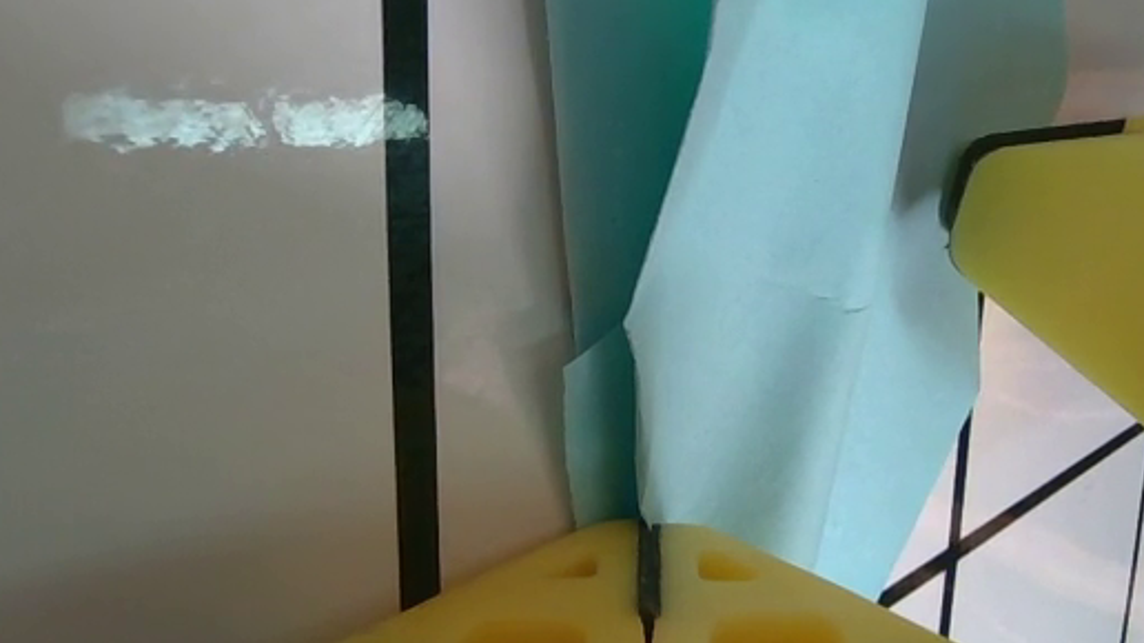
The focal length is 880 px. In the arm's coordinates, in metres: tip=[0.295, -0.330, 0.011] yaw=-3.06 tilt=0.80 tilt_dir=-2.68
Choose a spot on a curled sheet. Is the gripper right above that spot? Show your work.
Curled sheet: pixel (777, 397)
Where the gripper would land: (630, 557)
Gap right in the image ≈ 0.012 m
Gap up in the image ≈ 0.019 m
Image right, in the arm's axes = (cos(yaw), sin(yaw)) = (cos(-3.06), sin(-3.06)) = (-0.997, -0.082)
Image up, in the arm's axes = (-sin(yaw), cos(yaw)) = (0.082, -0.997)
Move = gap right * image right + gap up * image up = 0.012 * (-0.997, -0.082) + 0.019 * (0.082, -0.997) = (-0.010, -0.020) m
New position = tip + move = (0.295, -0.330) + (-0.010, -0.020) = (0.285, -0.350) m
Distance to move = sqrt((-0.010)^2 + (-0.020)^2) = 0.022 m
Lined up (within 0.02 m)? 0.022 >= 0.02, so no
